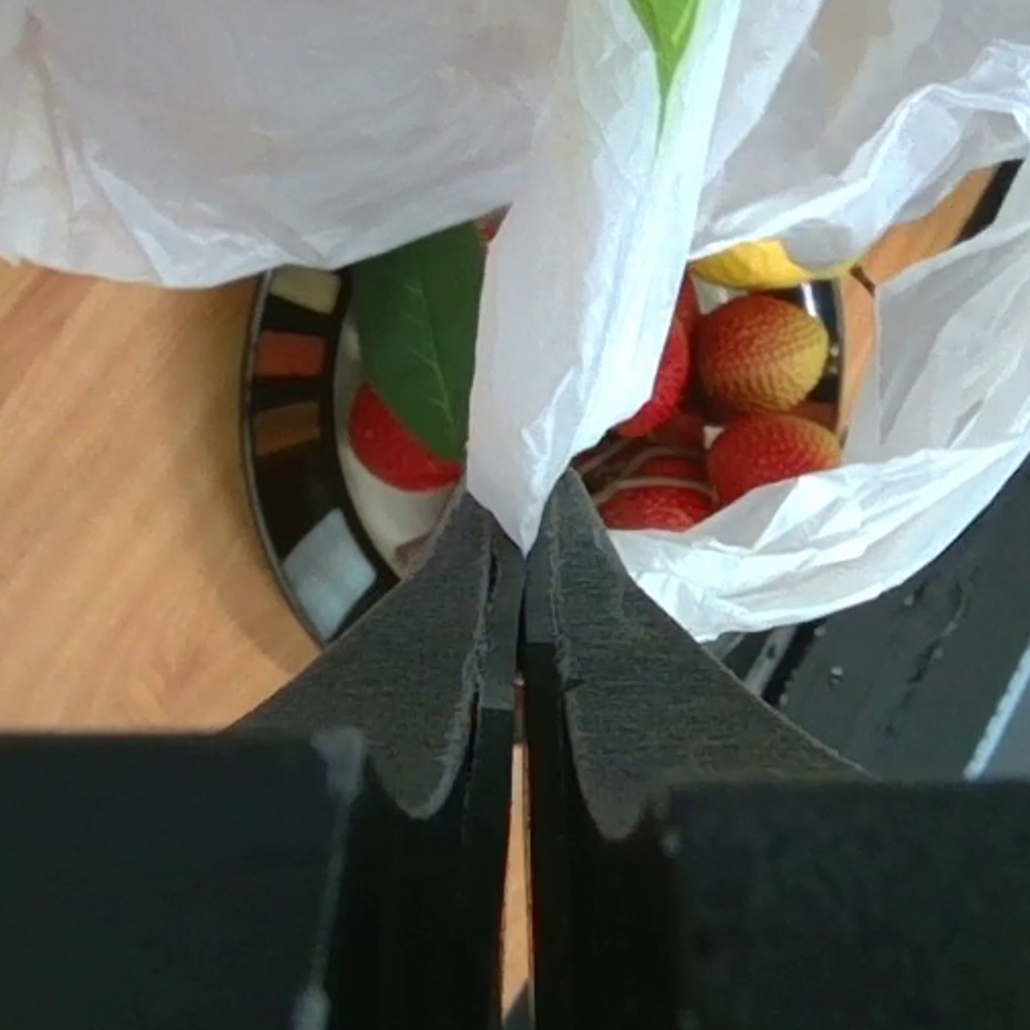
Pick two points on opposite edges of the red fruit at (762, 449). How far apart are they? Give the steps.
Actual size: about 3.6 cm
Endpoints: (708, 469), (823, 428)
Apparent size = sqrt((823 - 708)^2 + (469 - 428)^2) = 122 px
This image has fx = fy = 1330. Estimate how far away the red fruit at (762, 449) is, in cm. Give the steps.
Depth = focal length * actual size / apparent size = 1330 * 3.6 / 122 = 39.2 cm
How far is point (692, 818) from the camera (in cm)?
3.7
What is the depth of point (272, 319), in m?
0.35
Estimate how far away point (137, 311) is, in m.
0.35
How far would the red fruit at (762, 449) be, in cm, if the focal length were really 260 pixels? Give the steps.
Depth = focal length * actual size / apparent size = 260 * 3.6 / 122 = 7.7 cm
